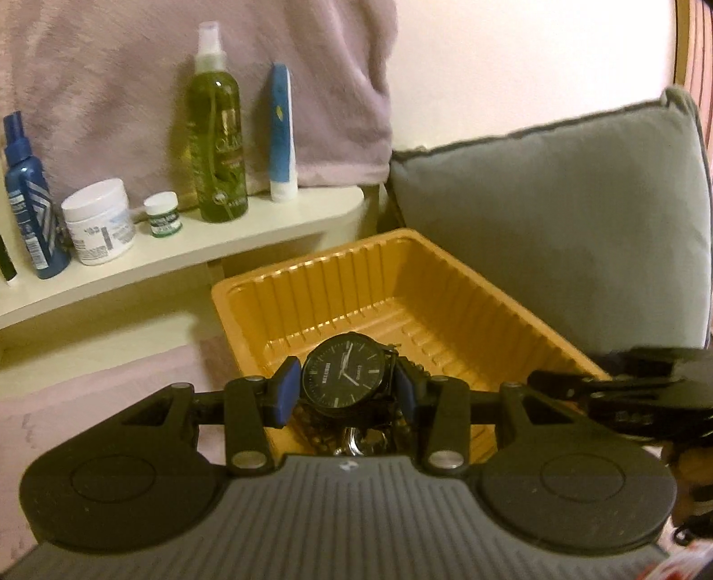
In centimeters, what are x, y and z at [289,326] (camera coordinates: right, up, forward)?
(-6.1, -3.3, 29.9)

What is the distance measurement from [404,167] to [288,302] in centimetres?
21.2

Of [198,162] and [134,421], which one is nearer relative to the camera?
[134,421]

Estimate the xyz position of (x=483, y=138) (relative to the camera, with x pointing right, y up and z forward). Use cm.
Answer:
(13.7, 16.1, 31.4)

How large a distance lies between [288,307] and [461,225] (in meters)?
0.184

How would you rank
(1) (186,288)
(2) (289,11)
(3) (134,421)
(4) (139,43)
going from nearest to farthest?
(3) (134,421)
(4) (139,43)
(2) (289,11)
(1) (186,288)

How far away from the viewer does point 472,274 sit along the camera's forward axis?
28.1cm

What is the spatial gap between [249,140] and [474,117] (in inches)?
14.52

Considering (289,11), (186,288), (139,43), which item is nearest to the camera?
(139,43)

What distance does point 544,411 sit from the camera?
76mm

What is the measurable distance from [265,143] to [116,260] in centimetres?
17.8

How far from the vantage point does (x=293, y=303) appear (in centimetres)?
29.3

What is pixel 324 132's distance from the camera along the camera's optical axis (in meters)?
0.325

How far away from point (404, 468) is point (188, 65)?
320mm

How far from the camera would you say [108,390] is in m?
0.231

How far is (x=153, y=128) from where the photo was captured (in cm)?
23.5

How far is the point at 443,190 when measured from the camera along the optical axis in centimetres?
32.9

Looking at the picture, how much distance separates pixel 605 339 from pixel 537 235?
11.7cm

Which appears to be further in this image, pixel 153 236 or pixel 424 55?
pixel 424 55

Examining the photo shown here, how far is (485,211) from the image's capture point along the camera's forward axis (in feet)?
0.973

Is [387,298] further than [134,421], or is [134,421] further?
[387,298]

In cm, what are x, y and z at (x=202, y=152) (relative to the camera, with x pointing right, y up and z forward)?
(-12.7, 11.4, 24.1)

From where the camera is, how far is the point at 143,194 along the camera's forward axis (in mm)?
262
